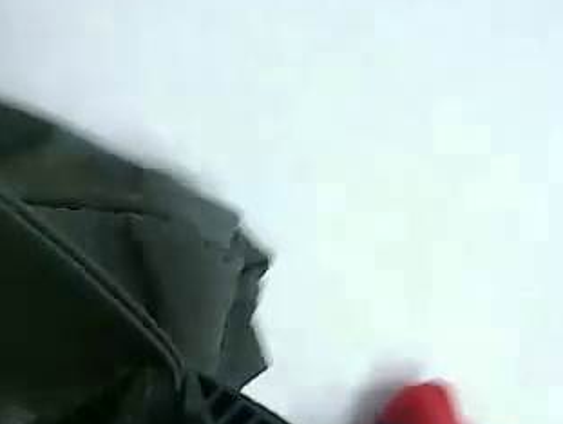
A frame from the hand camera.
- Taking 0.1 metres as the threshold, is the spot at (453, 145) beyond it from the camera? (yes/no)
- Yes
